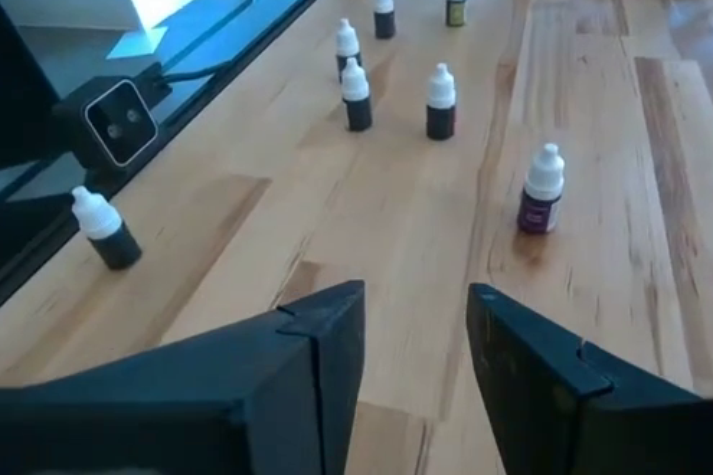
[request] Left or right: which way must the jaws travel to line up with the white cap at (98, 218)? Use a full sentence.
[reply] Relative to the end effector, the white cap at (98, 218) falls on the left.
[request] Left or right: which way must the jaws travel to line up with the white-capped bottle at (347, 41)? Use a full sentence.
[reply] Relative to the end effector, the white-capped bottle at (347, 41) falls on the left.
[request] The white-capped bottle at (347, 41): how far in front of the fingers, along the direction the hand points? Use a full sentence.
[reply] The forward offset of the white-capped bottle at (347, 41) from the gripper's fingertips along the approach axis is 28.0 centimetres.
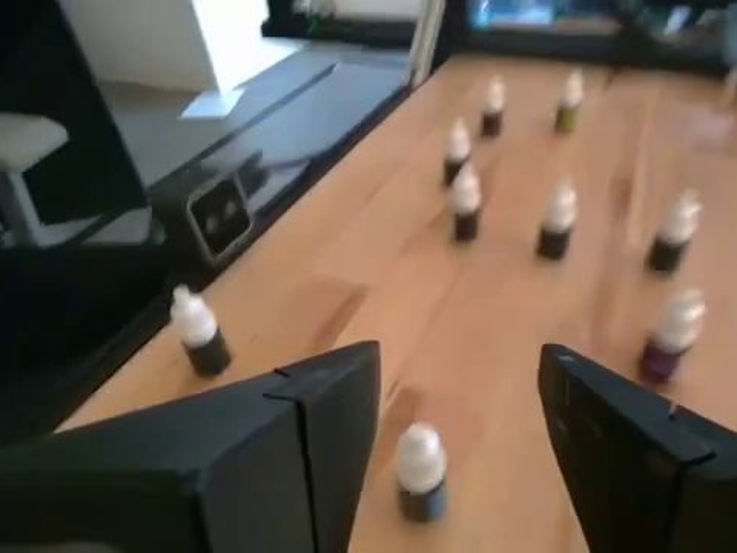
[request] Left or right: which way must the jaws travel to line up with the white-capped bottle at (192, 317)? Use a full sentence.
[reply] Relative to the end effector, the white-capped bottle at (192, 317) falls on the left.
[request] Left or right: which way must the jaws travel to line up with the white cap at (421, 458)? Use a full sentence.
[reply] Relative to the end effector, the white cap at (421, 458) falls on the left.
[request] The white cap at (421, 458): how far in front of the fingers, along the direction the hand points? Use a full sentence.
[reply] The forward offset of the white cap at (421, 458) from the gripper's fingertips along the approach axis is 4.3 centimetres.
